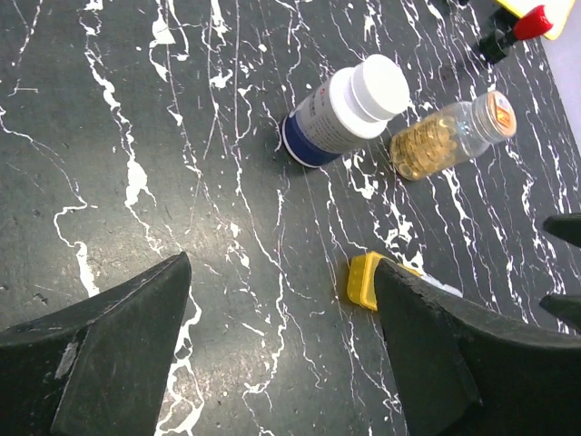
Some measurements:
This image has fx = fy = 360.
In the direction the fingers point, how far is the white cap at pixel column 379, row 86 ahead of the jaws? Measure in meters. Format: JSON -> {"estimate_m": 0.116}
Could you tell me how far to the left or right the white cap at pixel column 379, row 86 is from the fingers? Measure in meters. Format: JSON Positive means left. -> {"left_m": -0.058}
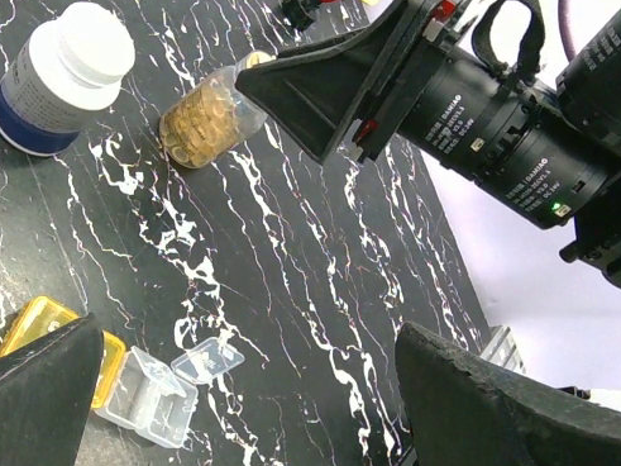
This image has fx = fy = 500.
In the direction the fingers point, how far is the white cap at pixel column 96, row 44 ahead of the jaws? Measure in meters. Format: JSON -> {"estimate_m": 0.156}
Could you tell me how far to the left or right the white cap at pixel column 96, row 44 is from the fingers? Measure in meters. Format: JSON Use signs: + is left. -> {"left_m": 0.075}
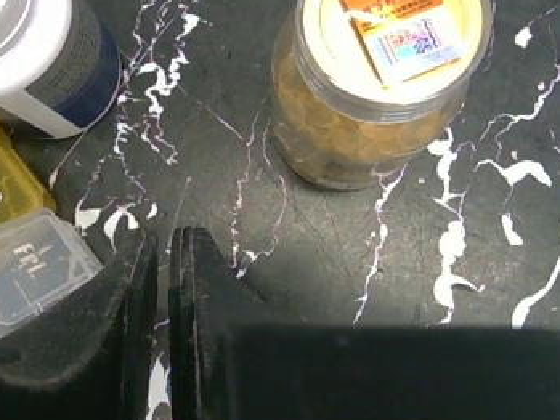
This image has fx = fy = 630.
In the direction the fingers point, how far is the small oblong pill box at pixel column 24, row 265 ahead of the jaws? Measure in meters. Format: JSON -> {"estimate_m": 0.021}
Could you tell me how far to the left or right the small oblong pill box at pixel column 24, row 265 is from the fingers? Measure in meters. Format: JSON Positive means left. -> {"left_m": 0.046}
